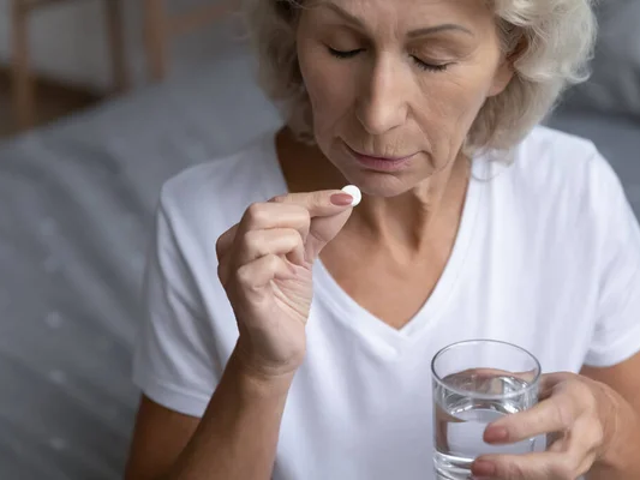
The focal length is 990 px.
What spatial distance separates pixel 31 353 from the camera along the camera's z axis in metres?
1.61

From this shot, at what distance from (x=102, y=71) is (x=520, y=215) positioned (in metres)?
3.01

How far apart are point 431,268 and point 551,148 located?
231 mm

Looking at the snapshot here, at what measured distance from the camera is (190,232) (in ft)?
3.74

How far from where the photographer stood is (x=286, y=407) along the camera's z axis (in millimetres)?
1125

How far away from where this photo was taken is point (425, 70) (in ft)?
3.10

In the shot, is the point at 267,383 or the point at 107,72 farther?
the point at 107,72

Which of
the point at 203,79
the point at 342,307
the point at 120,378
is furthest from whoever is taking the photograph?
the point at 203,79

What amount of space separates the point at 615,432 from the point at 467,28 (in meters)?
0.43

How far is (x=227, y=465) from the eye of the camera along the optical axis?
985 mm

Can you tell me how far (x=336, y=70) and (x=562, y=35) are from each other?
0.26 m

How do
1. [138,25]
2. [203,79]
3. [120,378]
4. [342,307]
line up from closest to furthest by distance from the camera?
[342,307] → [120,378] → [203,79] → [138,25]

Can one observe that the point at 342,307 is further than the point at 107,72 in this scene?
No

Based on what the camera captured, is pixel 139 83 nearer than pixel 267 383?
No

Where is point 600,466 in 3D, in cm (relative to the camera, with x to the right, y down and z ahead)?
(29, 24, 104)

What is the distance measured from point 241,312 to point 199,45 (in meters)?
2.99

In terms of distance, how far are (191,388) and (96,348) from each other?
55cm

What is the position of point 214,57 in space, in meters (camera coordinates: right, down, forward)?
(-0.40, -0.69, 3.71)

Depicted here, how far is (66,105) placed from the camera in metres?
4.00

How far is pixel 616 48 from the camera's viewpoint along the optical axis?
208 cm

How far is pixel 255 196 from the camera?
3.82ft

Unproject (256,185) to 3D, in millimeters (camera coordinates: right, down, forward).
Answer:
(-75, -64, 1166)

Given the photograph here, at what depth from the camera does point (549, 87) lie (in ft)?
3.70
